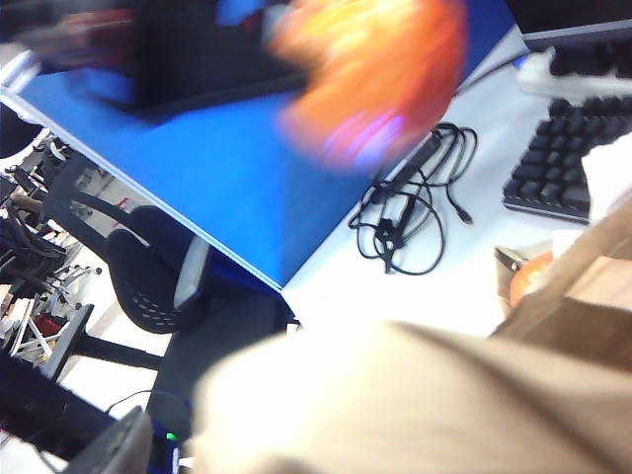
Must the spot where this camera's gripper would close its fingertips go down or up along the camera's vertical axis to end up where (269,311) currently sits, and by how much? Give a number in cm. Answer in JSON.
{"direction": "down", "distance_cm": 14.9}

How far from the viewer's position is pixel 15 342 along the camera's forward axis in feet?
11.75

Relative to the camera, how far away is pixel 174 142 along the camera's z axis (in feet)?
1.90

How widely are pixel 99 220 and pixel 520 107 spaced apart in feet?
3.96

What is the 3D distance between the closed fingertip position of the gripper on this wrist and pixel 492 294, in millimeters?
424

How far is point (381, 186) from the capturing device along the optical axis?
674mm

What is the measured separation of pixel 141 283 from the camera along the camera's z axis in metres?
1.30

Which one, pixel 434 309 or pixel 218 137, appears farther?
pixel 218 137

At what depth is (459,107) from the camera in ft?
2.31

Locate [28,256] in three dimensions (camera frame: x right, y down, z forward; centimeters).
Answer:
(-284.3, 20.0, 437.0)

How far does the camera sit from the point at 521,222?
0.50 metres

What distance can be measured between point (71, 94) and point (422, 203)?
0.45m

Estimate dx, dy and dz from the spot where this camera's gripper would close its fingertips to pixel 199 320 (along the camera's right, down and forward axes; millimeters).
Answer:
(-344, 209, 1208)

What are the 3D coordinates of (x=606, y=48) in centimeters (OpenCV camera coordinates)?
(30.2, -19.8, 47.5)

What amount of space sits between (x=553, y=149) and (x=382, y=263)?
245mm

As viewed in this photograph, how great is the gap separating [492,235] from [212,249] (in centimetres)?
64.3

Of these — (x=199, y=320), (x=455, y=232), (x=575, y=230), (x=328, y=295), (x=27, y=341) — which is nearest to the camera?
(x=575, y=230)

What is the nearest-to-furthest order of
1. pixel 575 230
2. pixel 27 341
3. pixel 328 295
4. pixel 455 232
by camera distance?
pixel 575 230 < pixel 455 232 < pixel 328 295 < pixel 27 341

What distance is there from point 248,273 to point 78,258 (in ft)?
15.00

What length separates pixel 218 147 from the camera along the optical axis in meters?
0.60

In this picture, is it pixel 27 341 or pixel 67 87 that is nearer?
pixel 67 87

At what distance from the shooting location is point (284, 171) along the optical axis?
0.66m

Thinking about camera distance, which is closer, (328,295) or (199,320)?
(328,295)

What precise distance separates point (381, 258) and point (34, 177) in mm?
4419

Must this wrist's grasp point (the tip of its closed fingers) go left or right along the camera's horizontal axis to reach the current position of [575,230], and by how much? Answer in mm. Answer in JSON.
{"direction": "right", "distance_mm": 261}

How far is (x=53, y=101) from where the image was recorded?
50.9 centimetres

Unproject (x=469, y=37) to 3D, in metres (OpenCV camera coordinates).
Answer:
(0.231, -0.311, 0.706)
